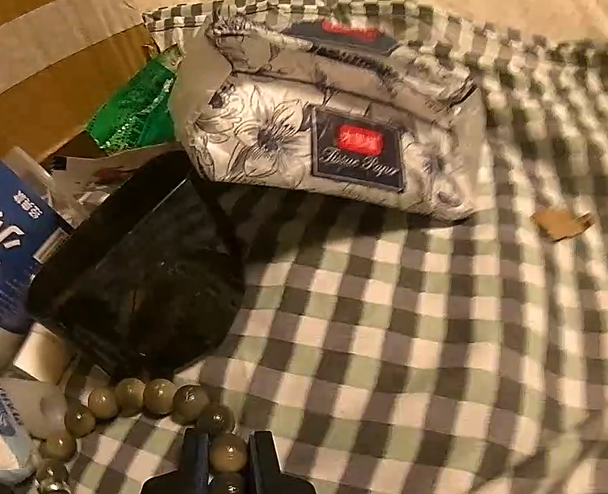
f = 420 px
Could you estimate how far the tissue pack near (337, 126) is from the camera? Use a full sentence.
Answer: In camera coordinates, the tissue pack near (337, 126) has a depth of 138 millimetres.
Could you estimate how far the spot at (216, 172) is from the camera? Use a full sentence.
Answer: In camera coordinates, the spot at (216, 172) has a depth of 122 millimetres.
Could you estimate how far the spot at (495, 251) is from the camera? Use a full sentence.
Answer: In camera coordinates, the spot at (495, 251) has a depth of 149 millimetres.
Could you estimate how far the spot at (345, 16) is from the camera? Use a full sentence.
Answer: In camera coordinates, the spot at (345, 16) has a depth of 262 millimetres.
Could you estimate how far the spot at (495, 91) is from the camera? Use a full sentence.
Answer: In camera coordinates, the spot at (495, 91) has a depth of 213 millimetres.
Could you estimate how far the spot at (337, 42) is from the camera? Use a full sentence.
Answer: In camera coordinates, the spot at (337, 42) has a depth of 137 millimetres.
